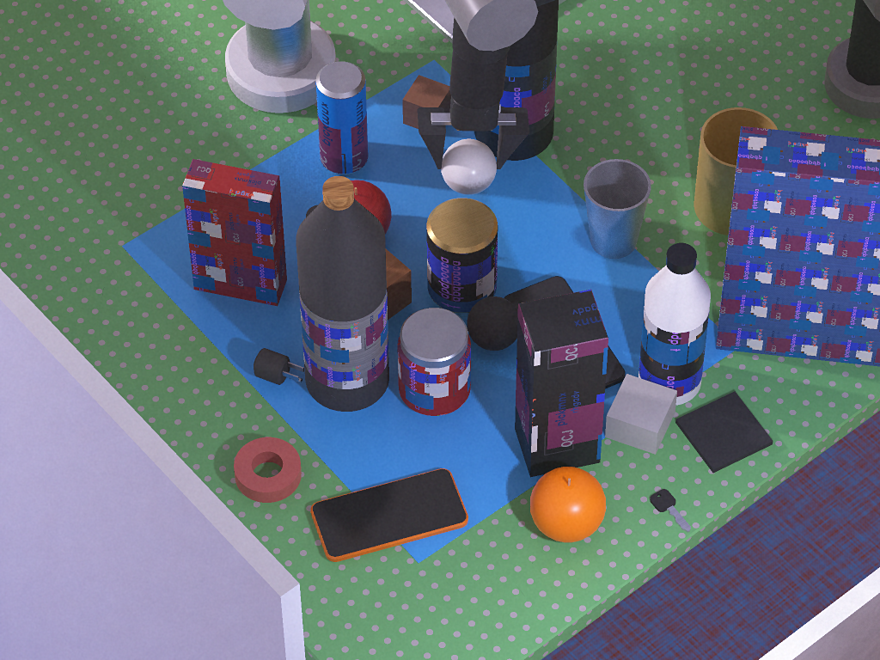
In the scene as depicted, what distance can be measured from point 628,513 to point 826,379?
0.885 ft

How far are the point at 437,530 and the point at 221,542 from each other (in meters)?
0.515

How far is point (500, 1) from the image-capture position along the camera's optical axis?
3011mm

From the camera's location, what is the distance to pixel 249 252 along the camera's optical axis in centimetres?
319.0

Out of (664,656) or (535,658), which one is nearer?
(535,658)

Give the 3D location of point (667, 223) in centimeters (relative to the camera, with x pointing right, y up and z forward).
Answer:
(24.6, 11.6, 332.1)

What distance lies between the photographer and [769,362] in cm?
320.9

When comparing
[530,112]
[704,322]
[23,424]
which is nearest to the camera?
[23,424]

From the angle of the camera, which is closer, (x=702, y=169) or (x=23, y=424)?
(x=23, y=424)

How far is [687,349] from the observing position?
310.0 cm

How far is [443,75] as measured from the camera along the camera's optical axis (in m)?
3.450

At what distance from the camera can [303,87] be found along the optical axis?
133.63 inches

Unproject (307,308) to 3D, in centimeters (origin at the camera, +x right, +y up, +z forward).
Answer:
(-13.3, 2.1, 306.0)

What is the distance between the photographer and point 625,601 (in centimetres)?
385.3

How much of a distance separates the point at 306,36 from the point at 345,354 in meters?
0.454

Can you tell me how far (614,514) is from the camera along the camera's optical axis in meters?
3.096

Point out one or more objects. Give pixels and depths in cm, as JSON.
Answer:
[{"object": "box", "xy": [560, 381], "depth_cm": 300.0}, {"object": "can", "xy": [342, 117], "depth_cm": 328.1}]

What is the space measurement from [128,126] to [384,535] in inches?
24.40
